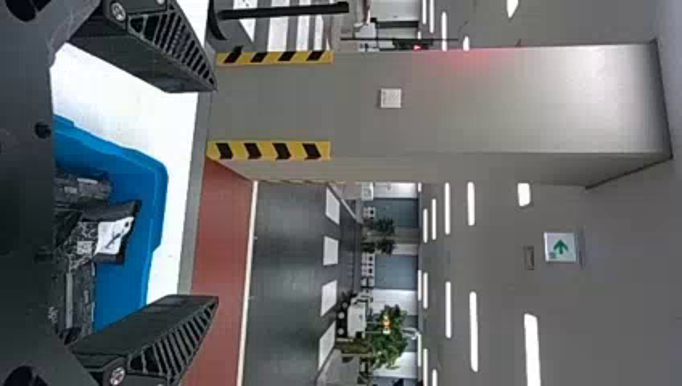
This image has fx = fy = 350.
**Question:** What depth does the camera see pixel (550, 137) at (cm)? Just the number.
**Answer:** 198

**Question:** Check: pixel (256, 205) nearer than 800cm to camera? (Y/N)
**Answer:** Y

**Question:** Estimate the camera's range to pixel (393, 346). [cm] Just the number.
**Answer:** 837

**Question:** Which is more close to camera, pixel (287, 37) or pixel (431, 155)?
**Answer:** pixel (431, 155)

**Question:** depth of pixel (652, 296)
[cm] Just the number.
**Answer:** 201

